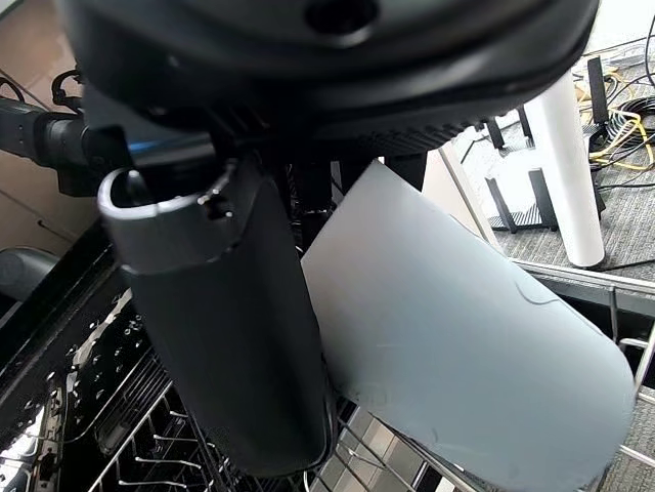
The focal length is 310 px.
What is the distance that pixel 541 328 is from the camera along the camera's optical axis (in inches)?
3.99

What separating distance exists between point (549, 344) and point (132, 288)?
0.394 ft

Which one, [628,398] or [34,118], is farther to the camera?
[34,118]

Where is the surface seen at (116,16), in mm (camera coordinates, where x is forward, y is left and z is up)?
(40, 28, 32)

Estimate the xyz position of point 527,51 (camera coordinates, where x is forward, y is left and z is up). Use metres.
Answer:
(0.045, -0.030, 0.030)

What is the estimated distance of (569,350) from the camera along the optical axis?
104 mm

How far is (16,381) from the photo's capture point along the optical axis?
7.39 inches

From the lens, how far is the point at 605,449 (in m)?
0.109

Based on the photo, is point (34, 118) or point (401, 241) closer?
point (401, 241)

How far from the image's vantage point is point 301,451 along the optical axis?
8.4cm

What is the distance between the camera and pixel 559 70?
48mm

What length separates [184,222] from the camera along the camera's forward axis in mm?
51

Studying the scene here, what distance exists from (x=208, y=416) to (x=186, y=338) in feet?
0.078

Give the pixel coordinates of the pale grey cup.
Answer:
(461, 350)

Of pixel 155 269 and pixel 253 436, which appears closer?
pixel 155 269

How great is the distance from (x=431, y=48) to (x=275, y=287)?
0.049 m

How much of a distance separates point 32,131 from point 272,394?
395 millimetres

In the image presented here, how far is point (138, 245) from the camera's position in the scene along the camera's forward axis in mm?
52
